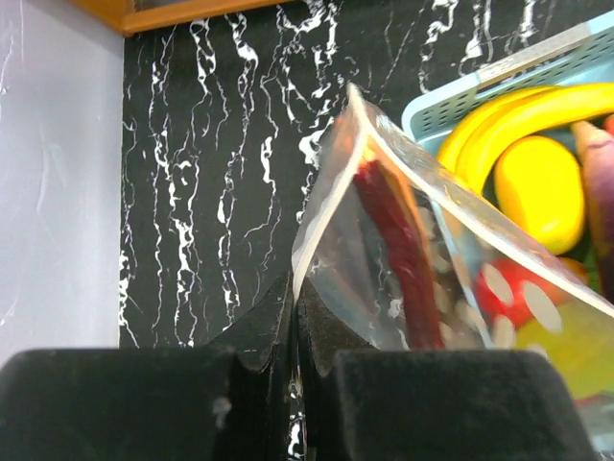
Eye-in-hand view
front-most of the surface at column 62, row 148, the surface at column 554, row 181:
The surface at column 554, row 181
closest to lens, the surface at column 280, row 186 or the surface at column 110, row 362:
The surface at column 110, row 362
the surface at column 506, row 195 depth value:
29.8 cm
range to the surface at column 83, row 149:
46.8 cm
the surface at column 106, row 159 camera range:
48.7 cm
